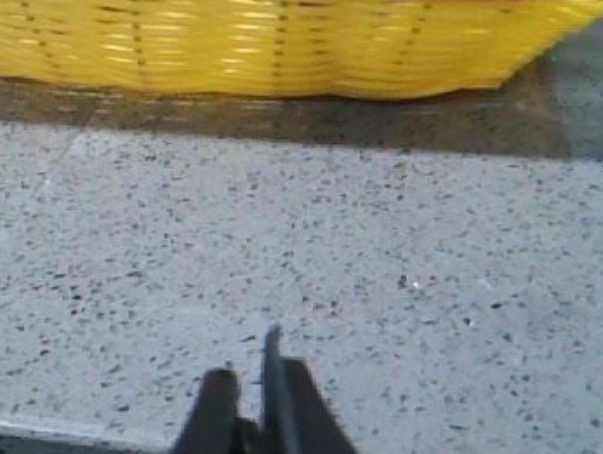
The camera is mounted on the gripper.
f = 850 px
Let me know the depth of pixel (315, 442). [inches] Approximately 3.6 in.
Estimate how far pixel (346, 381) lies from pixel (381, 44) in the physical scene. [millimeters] Approximately 115 mm.
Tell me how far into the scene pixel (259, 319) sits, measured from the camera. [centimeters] Approximately 21.2 cm.
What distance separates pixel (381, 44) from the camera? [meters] Approximately 0.265 m.
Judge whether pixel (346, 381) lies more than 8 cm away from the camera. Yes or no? Yes.
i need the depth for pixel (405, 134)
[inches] Approximately 11.3 in.
